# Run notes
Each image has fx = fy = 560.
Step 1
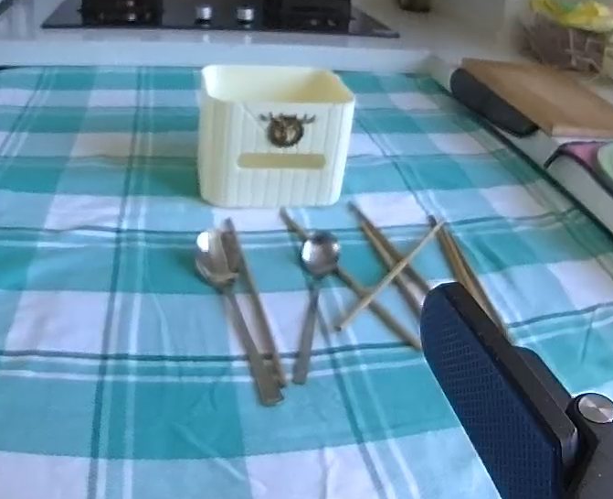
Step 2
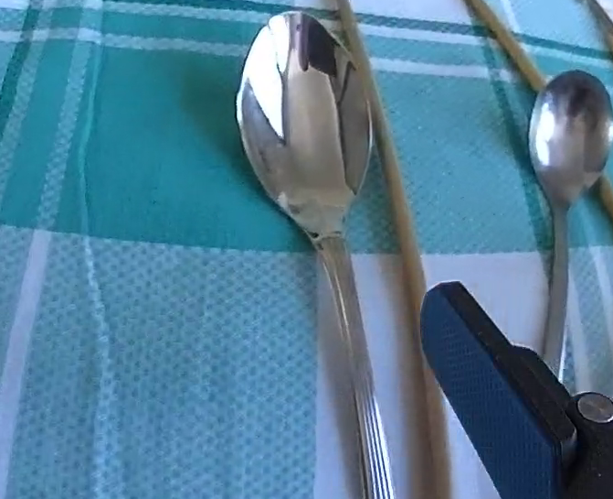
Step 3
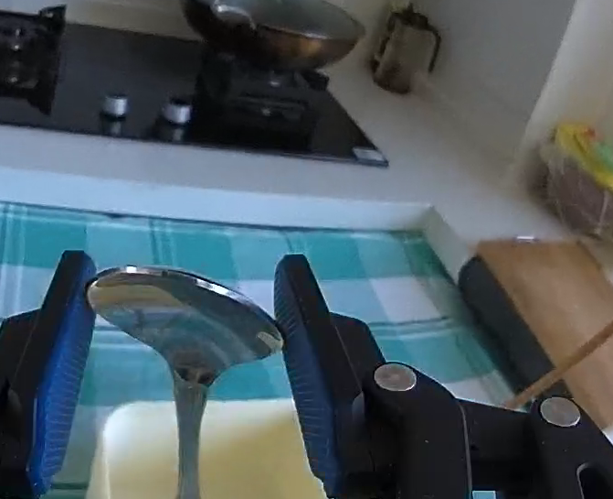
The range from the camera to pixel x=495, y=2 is 96.5 centimetres.
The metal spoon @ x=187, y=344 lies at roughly 12.2 centimetres from the camera.
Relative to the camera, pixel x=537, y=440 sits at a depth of 7.5 centimetres.
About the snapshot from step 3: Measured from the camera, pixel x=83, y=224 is 61.1 centimetres away.
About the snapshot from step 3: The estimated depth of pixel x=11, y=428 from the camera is 6.8 centimetres.
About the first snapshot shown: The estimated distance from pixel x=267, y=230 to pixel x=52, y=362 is 27.0 centimetres.
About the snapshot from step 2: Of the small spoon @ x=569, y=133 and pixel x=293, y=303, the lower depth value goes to pixel x=293, y=303.
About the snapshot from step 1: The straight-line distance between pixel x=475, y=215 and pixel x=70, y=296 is 45.9 centimetres.
